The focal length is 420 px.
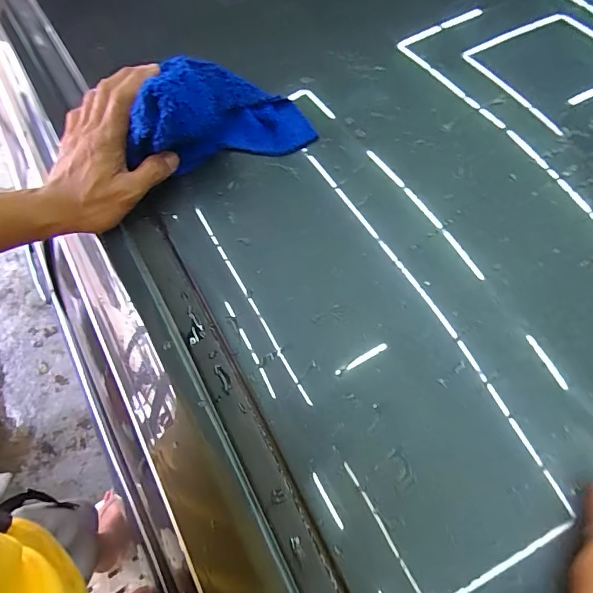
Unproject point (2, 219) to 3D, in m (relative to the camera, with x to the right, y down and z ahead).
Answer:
(-0.262, -0.069, 0.379)

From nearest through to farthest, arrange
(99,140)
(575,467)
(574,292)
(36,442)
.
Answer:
(575,467)
(574,292)
(99,140)
(36,442)

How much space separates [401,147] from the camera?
425 mm

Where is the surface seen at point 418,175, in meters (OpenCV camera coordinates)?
(0.119, -0.118, 0.410)

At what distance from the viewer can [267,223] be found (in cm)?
40.9

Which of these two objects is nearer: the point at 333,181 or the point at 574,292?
the point at 574,292

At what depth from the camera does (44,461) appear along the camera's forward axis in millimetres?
1732

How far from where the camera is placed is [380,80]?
0.462 metres

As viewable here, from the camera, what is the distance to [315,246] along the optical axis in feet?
1.304

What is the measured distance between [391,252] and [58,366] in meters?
1.962

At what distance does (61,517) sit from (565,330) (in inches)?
31.57

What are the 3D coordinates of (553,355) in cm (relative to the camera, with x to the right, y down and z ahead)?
(21.1, 4.8, 34.0)

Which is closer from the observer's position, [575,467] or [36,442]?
[575,467]

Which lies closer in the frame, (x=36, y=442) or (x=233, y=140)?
(x=233, y=140)

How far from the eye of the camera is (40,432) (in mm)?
1799

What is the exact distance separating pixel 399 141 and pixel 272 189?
139mm

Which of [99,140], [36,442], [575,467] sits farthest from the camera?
[36,442]

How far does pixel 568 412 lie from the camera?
0.326m

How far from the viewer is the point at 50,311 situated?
2.032 metres

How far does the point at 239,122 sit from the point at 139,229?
0.491 feet

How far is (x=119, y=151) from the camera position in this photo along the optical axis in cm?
40.4

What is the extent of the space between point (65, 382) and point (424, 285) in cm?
194.8

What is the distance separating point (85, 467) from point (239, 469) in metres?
1.695
